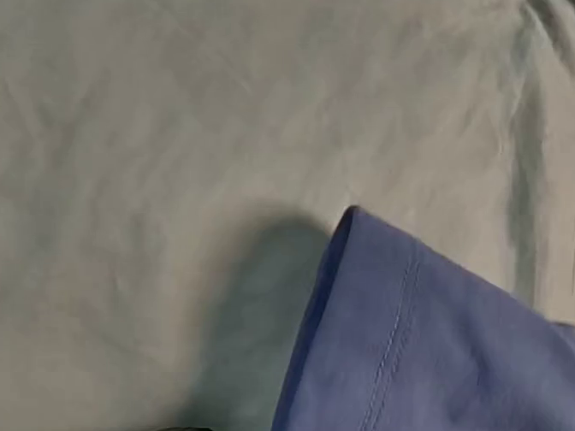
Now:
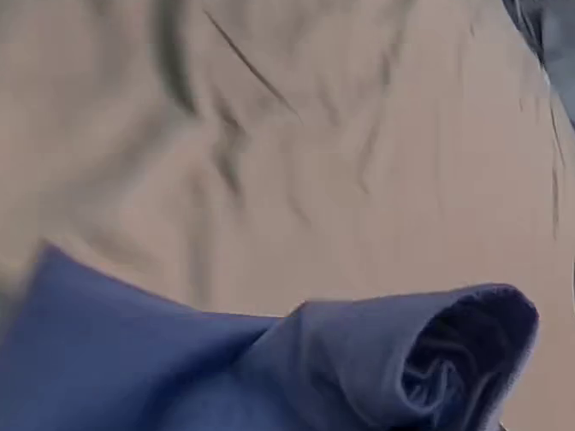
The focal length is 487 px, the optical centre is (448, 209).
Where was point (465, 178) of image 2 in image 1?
out of view
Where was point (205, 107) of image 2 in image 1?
out of view
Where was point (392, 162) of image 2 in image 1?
out of view
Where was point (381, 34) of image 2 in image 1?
out of view
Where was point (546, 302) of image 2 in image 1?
out of view
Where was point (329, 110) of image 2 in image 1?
out of view
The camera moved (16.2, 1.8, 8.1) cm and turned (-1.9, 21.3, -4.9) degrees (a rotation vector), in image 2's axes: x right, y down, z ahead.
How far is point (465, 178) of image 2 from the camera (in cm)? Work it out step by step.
In image 1: out of view, so can't triangulate
Depth ≈ 58.6 cm
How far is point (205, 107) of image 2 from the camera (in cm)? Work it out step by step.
In image 1: out of view, so can't triangulate
Depth ≈ 26.3 cm
